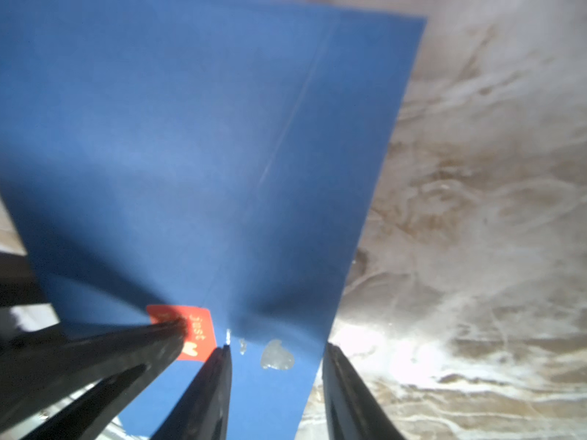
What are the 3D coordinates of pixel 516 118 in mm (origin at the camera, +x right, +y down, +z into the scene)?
(59, -25, 70)

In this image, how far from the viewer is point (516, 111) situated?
0.07 meters

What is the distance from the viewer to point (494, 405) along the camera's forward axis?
111mm

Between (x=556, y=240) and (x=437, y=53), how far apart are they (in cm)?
6.4

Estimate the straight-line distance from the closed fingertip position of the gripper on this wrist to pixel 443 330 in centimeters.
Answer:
6.5

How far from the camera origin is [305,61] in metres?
0.07

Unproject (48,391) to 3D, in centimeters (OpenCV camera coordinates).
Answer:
(-6.0, 3.9, 5.7)

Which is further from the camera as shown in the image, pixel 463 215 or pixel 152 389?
pixel 152 389

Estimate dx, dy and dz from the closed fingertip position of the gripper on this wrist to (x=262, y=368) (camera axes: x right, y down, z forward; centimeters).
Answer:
(-1.0, 1.9, 2.7)

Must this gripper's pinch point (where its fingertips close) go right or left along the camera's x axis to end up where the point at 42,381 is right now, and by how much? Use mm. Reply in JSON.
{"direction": "left", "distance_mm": 55}

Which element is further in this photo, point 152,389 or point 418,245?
point 152,389

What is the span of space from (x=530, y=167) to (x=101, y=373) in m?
0.13

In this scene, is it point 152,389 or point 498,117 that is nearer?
point 498,117

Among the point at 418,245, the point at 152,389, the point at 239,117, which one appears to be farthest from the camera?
the point at 152,389

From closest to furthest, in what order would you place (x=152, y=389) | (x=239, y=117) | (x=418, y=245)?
(x=239, y=117) → (x=418, y=245) → (x=152, y=389)

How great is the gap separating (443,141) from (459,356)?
0.266 ft

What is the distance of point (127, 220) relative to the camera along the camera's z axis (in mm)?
80

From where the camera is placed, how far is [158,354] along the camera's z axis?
0.09m

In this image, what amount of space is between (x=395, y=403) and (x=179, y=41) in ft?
0.52

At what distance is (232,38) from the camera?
0.06m

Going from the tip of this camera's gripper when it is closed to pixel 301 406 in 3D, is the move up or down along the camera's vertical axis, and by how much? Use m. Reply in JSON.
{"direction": "down", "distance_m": 0.043}

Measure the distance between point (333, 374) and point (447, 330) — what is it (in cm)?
5.0

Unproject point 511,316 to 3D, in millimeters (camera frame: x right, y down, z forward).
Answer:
(76, 32, 93)

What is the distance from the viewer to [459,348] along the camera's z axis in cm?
10.3

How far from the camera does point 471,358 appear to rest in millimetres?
104

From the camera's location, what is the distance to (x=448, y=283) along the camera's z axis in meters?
0.09

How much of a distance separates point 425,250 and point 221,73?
0.08 metres
